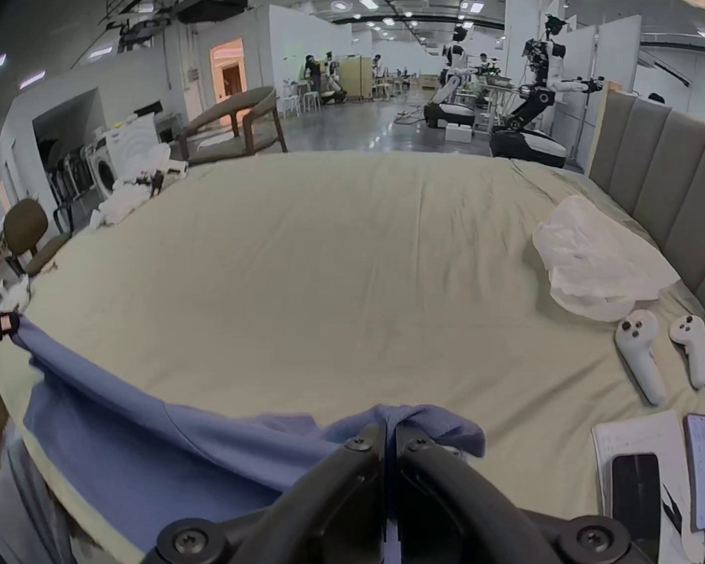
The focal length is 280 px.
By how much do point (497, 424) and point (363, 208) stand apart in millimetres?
469

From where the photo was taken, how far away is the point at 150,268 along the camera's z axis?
49.7 centimetres

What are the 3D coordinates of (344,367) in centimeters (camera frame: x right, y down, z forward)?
(-1.1, 9.2, 29.6)

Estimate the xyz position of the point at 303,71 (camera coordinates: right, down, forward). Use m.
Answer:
(-1.414, -5.195, 5.745)

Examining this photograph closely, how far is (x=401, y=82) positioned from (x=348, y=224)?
7.07 m

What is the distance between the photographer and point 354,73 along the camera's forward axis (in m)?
5.74

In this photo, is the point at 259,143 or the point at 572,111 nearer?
the point at 259,143

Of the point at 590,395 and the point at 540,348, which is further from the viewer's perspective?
the point at 540,348

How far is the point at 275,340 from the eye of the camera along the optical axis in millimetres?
334

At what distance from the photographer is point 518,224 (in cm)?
48.8

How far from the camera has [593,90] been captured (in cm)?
132.2

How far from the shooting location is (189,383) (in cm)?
29.3

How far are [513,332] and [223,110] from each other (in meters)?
2.10

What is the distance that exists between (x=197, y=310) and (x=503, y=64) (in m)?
6.06

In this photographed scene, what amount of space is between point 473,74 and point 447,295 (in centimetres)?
400.3

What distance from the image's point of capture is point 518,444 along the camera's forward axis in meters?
0.20

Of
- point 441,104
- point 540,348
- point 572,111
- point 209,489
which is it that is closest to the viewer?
point 209,489

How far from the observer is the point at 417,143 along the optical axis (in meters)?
2.90

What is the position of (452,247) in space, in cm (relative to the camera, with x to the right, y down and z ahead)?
(16.4, -5.8, 44.3)

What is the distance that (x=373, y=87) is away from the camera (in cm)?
590.6

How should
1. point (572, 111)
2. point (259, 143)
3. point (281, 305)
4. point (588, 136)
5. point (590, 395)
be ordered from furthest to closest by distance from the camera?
point (572, 111) > point (588, 136) > point (259, 143) > point (281, 305) > point (590, 395)

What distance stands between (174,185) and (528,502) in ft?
4.32

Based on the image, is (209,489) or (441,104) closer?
(209,489)
